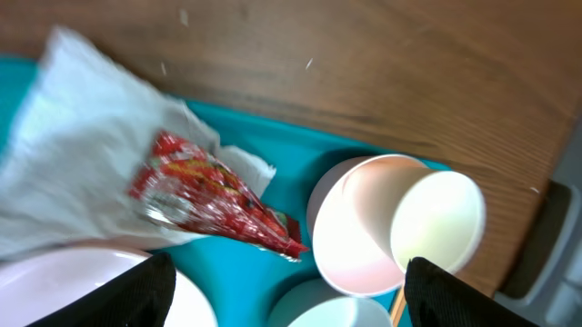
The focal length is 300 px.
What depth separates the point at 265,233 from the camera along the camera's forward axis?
0.215 meters

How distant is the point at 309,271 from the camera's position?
277 millimetres

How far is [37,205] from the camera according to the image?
183 millimetres

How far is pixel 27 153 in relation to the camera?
185 mm

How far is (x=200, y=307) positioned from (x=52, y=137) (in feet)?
0.540

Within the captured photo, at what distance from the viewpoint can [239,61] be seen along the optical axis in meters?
0.219

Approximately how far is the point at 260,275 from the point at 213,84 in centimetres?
16.7

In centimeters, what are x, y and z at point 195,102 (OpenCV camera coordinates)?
(-6.8, -4.4, 20.8)

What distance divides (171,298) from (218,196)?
0.111m

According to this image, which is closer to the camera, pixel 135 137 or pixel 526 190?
pixel 135 137

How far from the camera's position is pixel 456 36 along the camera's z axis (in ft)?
0.880

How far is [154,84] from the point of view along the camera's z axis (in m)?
0.206

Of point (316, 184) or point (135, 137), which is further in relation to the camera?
point (316, 184)

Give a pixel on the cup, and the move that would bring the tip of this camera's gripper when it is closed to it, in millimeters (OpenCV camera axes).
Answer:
[438,222], offset (97, 5, 98)

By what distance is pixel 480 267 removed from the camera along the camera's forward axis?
0.358 meters

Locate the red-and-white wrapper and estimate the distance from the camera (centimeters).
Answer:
(214, 194), 20.1 centimeters

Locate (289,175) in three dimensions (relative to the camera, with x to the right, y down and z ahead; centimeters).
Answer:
(-0.2, 0.9, 24.9)

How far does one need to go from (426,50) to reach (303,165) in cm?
15.2

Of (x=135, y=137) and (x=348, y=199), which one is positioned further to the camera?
(x=348, y=199)

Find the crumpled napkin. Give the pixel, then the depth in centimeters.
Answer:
(82, 145), 19.1 centimeters
